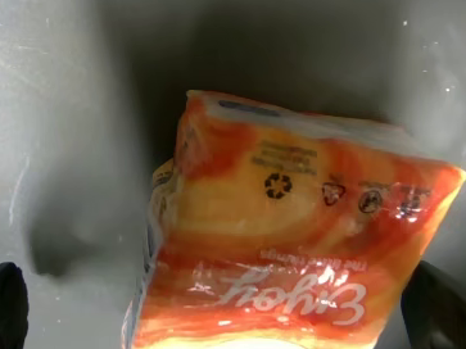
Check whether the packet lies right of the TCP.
yep
